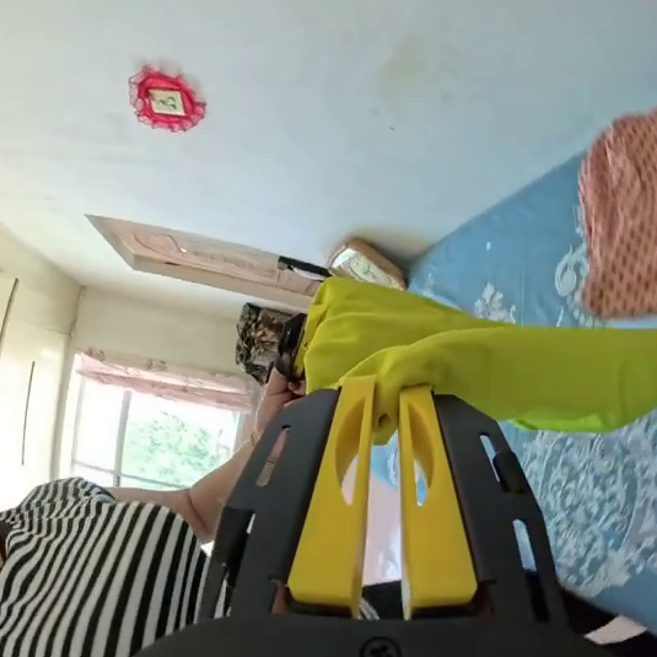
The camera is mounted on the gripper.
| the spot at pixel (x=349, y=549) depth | 0.06 m |
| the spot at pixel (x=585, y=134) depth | 0.64 m |
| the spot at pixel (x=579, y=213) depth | 0.68 m |
